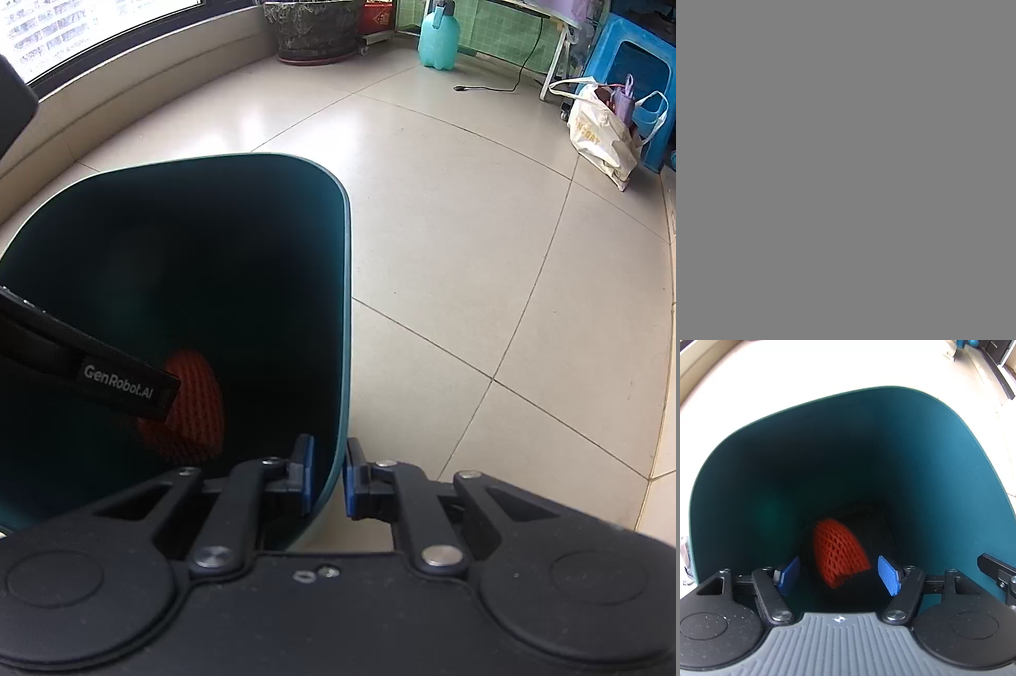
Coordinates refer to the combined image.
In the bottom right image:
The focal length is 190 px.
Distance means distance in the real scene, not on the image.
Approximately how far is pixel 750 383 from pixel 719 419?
188 millimetres

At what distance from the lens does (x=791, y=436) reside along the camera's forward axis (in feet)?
0.535

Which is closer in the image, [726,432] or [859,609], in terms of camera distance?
[859,609]

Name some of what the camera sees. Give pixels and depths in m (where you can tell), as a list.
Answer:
- dark teal trash bin (944, 448): 0.167 m
- grey crumpled wrapper (685, 557): 0.322 m
- red foam fruit net (841, 552)

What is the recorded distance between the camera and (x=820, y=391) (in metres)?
0.515

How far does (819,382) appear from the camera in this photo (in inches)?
20.84

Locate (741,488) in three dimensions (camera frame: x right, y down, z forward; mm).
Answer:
(-102, -19, 164)

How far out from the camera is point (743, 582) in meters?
0.086

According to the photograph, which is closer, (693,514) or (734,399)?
(693,514)

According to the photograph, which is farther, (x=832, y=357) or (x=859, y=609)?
(x=832, y=357)

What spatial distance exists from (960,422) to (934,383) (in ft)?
2.044

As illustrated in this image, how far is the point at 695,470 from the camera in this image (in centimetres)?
43.0

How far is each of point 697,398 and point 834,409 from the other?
0.838 m

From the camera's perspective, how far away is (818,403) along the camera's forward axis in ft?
0.445

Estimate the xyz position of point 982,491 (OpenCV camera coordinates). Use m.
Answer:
(0.118, -0.014, 0.138)

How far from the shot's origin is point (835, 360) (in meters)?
0.578

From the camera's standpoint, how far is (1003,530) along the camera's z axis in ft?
0.395

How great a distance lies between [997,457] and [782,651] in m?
0.707
